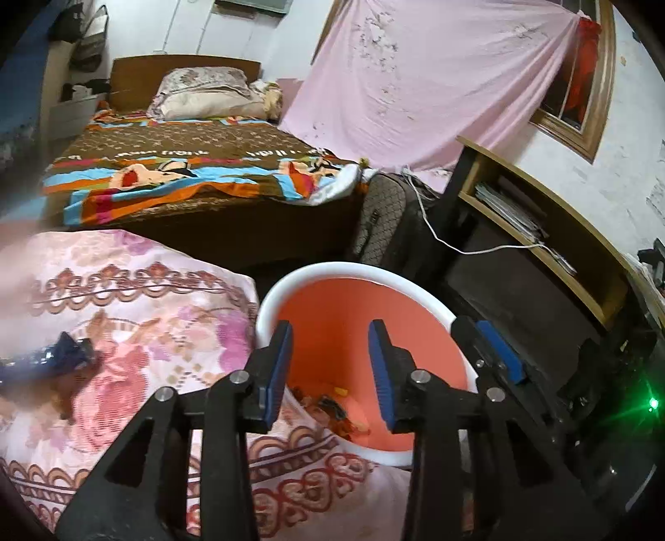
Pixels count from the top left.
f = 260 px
Distance (the bin seen at (353, 270), the floral blanket seen at (146, 299)) (millimetres):
268
depth at the floral blanket seen at (146, 299) (millimetres):
159
greater camera distance (the point at (501, 174), the bin seen at (353, 270)):
point at (501, 174)
the point at (168, 240) or the point at (234, 125) in front:
point at (168, 240)
